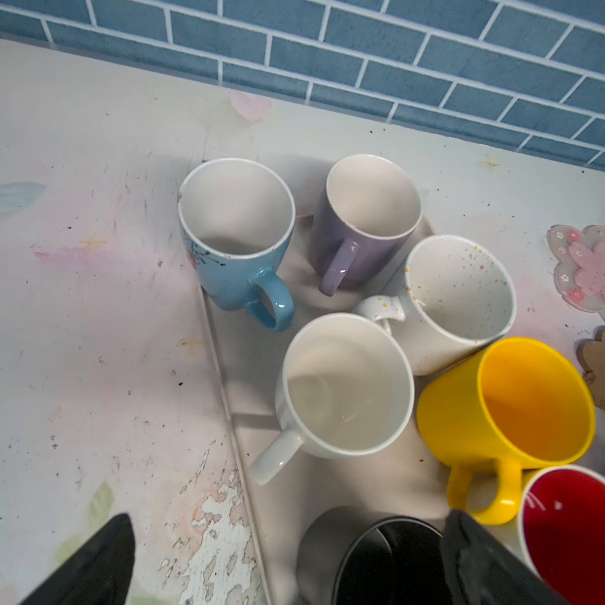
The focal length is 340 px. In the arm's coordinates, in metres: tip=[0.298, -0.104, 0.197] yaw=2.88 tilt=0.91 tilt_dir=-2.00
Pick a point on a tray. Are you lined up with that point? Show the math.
Tray: at (395, 480)
Going straight down, the gripper lands at: (238, 497)
Gap right in the image ≈ 0.135 m
Gap up in the image ≈ 0.011 m
Image right, in the arm's axes = (cos(yaw), sin(yaw)) = (cos(2.88), sin(2.88)) = (-0.966, 0.259)
Image up, in the arm's axes = (-sin(yaw), cos(yaw)) = (-0.259, -0.966)
Move = gap right × image right + gap up × image up = 0.135 × (-0.966, 0.259) + 0.011 × (-0.259, -0.966) = (-0.133, 0.024) m
Target = tip + move = (0.298, -0.104) + (-0.133, 0.024) = (0.165, -0.080) m
Length of the move = √((-0.133)² + 0.024²) = 0.135 m
Lined up (within 0.02 m)? 0.135 ≥ 0.02, so no
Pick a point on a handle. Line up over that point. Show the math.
Handle: at (345, 255)
Going straight down, the gripper lands at: (238, 497)
Gap right in the image ≈ 0.071 m
Gap up in the image ≈ 0.168 m
Image right, in the arm's axes = (cos(yaw), sin(yaw)) = (cos(2.88), sin(2.88)) = (-0.966, 0.259)
Image up, in the arm's axes = (-sin(yaw), cos(yaw)) = (-0.259, -0.966)
Move = gap right × image right + gap up × image up = 0.071 × (-0.966, 0.259) + 0.168 × (-0.259, -0.966) = (-0.112, -0.144) m
Target = tip + move = (0.298, -0.104) + (-0.112, -0.144) = (0.186, -0.248) m
Length of the move = √((-0.112)² + (-0.144)²) = 0.182 m
Lined up to begin with (within 0.02 m)? 0.182 ≥ 0.02, so no
